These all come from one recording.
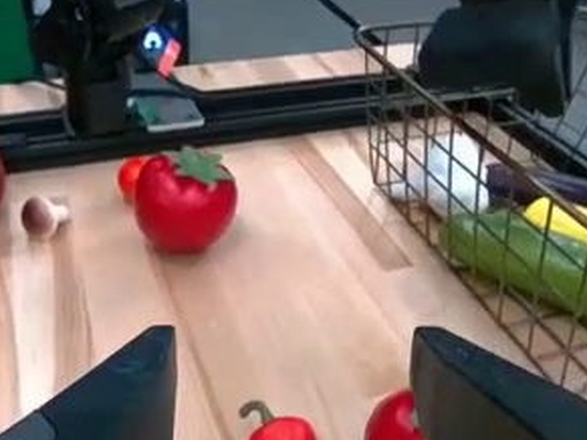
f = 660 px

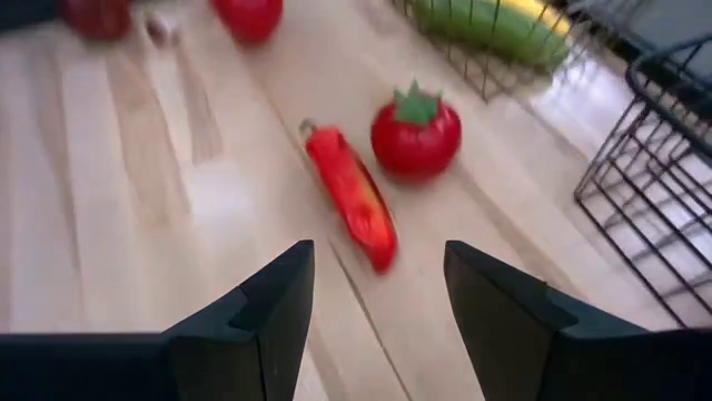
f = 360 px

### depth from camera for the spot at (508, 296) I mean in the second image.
Roughly 7.5 centimeters.

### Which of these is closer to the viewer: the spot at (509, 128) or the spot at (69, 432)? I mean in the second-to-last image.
The spot at (69, 432).

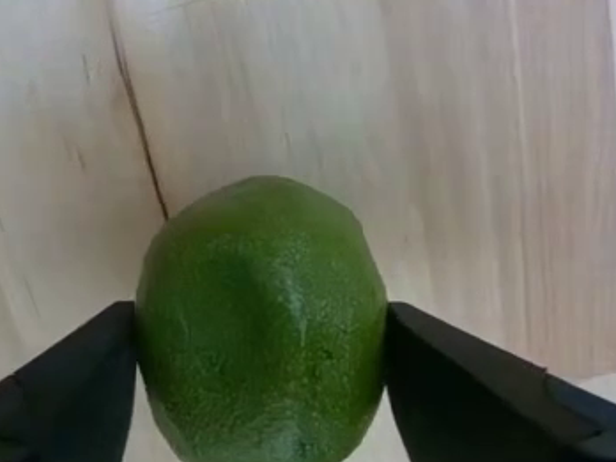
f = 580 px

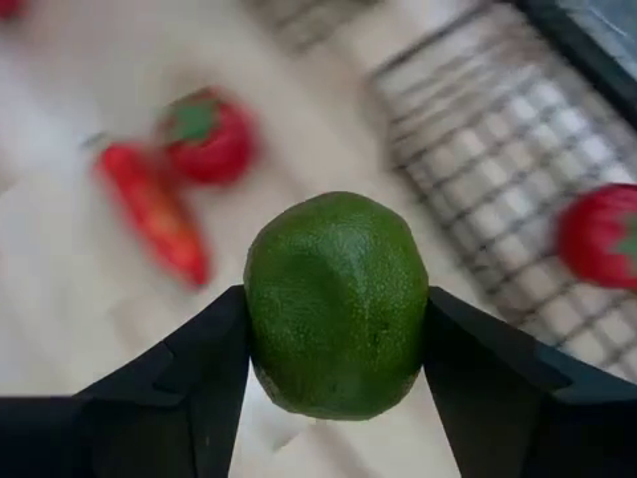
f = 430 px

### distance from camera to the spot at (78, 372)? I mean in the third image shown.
Roughly 7.2 centimeters.

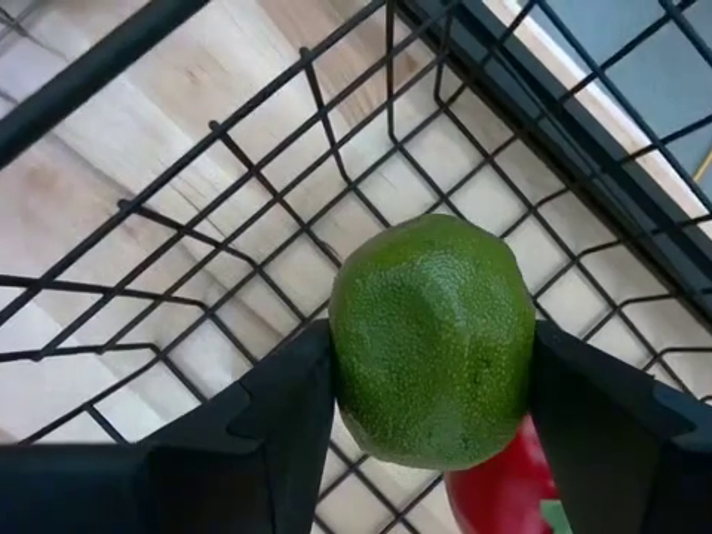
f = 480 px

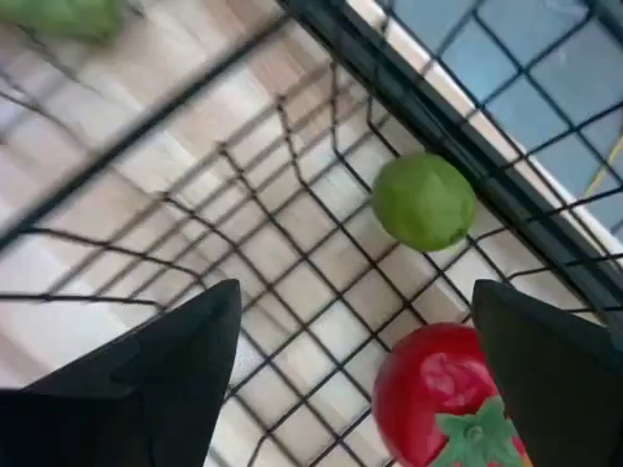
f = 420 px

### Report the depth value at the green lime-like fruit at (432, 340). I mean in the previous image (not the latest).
Roughly 8.5 centimeters.

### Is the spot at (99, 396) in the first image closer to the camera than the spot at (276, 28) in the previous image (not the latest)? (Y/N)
Y.

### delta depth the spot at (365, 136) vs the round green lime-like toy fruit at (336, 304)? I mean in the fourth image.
Roughly 25.5 centimeters.

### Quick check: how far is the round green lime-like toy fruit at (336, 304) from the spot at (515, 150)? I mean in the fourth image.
Roughly 30.4 centimeters.

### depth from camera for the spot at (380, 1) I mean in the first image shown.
Roughly 337.8 centimeters.

